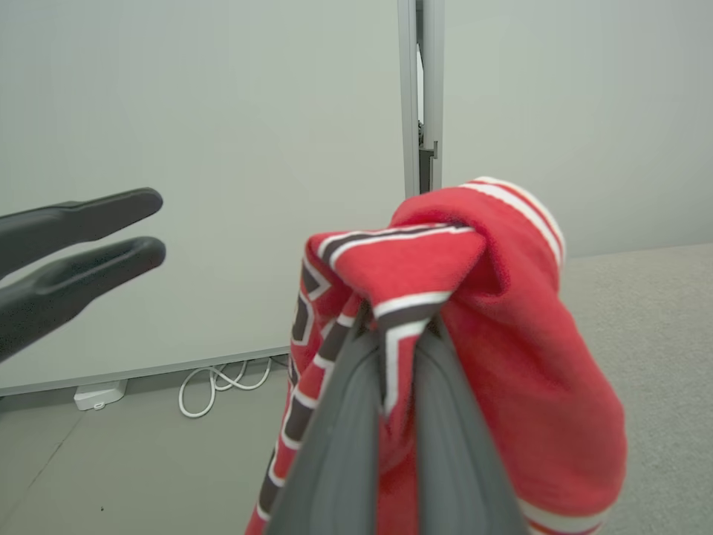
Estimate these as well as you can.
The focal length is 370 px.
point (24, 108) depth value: 620 millimeters
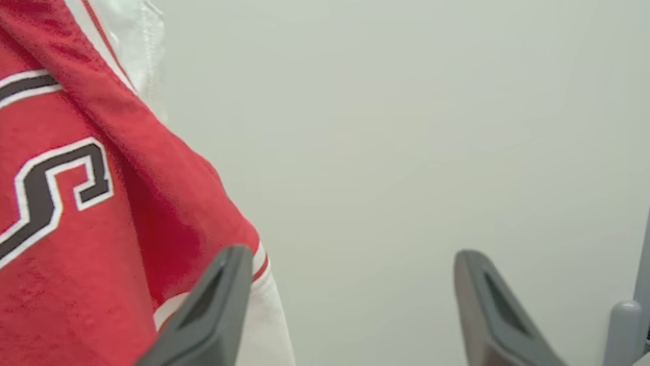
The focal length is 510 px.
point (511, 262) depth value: 704 millimeters
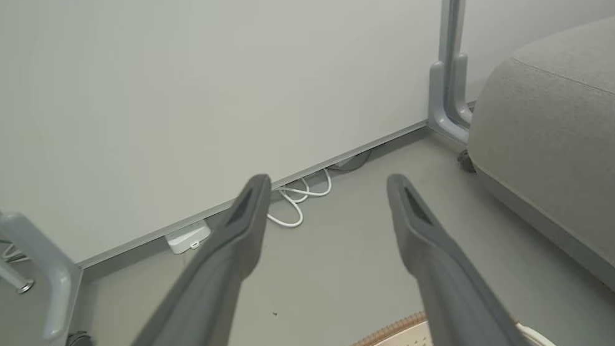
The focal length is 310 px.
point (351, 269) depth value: 625 millimeters
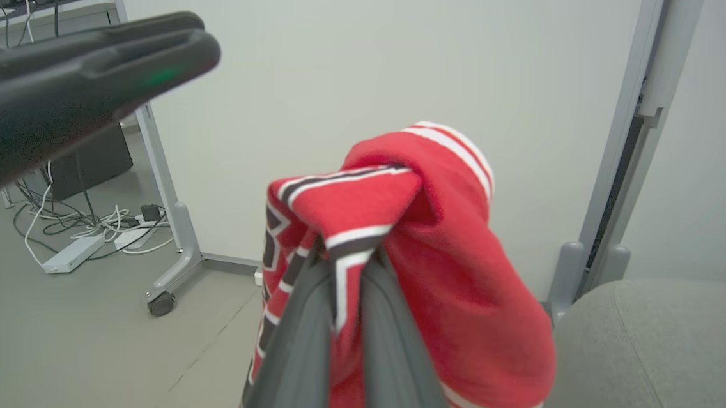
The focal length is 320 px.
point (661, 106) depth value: 502 millimeters
